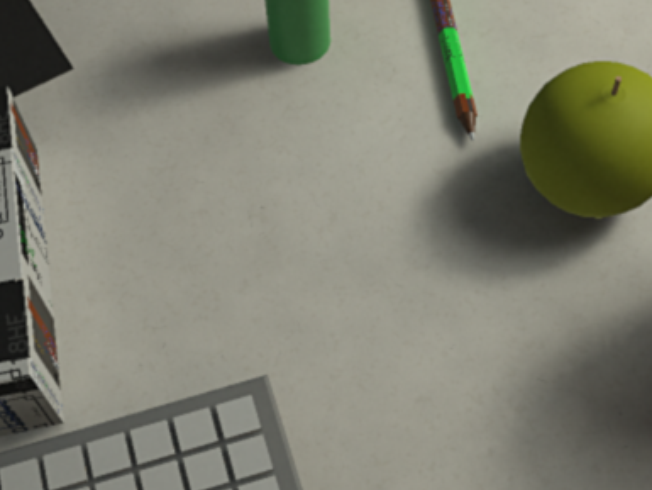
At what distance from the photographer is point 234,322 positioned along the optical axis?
48.5cm

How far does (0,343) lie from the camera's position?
42.5 centimetres

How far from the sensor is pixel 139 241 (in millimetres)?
510

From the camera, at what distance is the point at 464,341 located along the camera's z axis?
47.6cm

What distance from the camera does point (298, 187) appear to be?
0.52 meters

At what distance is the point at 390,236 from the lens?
50.7cm
